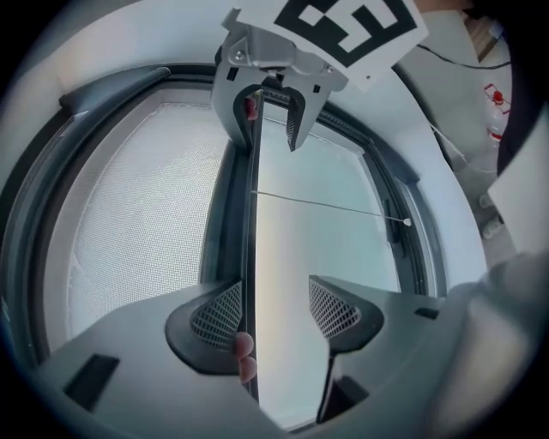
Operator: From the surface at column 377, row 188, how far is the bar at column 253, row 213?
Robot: 0.472 m
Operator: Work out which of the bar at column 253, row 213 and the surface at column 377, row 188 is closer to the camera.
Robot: the bar at column 253, row 213
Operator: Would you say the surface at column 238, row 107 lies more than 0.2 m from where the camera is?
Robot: no
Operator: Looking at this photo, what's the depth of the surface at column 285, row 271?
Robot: 0.192 m
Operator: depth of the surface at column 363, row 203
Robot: 0.338 m
